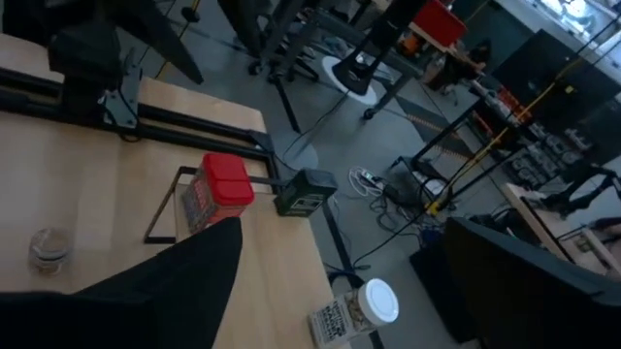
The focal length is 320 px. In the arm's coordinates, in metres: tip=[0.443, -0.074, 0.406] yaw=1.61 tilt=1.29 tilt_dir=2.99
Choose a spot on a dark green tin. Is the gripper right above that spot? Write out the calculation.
Dark green tin: at (305, 192)
Going straight down, the gripper lands: below the image
Offset right in the image ≈ 0.097 m
Offset up in the image ≈ 0.246 m
Image right, in the arm's axes = (cos(yaw), sin(yaw)) = (cos(1.61), sin(1.61)) = (-0.039, 0.999)
Image up, in the arm's axes = (-sin(yaw), cos(yaw)) = (-0.999, -0.039)
Move = offset right × image right + offset up × image up = 0.097 × (-0.039, 0.999) + 0.246 × (-0.999, -0.039) = (-0.250, 0.087) m
Target = tip + move = (0.443, -0.074) + (-0.250, 0.087) = (0.193, 0.013) m
Distance to move = √((-0.250)² + 0.087²) = 0.265 m
Lined up (within 0.02 m)? 0.265 ≥ 0.02, so no
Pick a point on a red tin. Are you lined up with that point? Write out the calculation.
Red tin: at (215, 190)
Going straight down, the gripper lands: below the image
Offset right in the image ≈ -0.018 m
Offset up in the image ≈ 0.168 m
Image right, in the arm's axes = (cos(yaw), sin(yaw)) = (cos(1.61), sin(1.61)) = (-0.039, 0.999)
Image up, in the arm's axes = (-sin(yaw), cos(yaw)) = (-0.999, -0.039)
Move = offset right × image right + offset up × image up = -0.018 × (-0.039, 0.999) + 0.168 × (-0.999, -0.039) = (-0.167, -0.025) m
Target = tip + move = (0.443, -0.074) + (-0.167, -0.025) = (0.276, -0.099) m
Distance to move = √((-0.167)² + (-0.025)²) = 0.169 m
Lined up (within 0.02 m)? 0.169 ≥ 0.02, so no
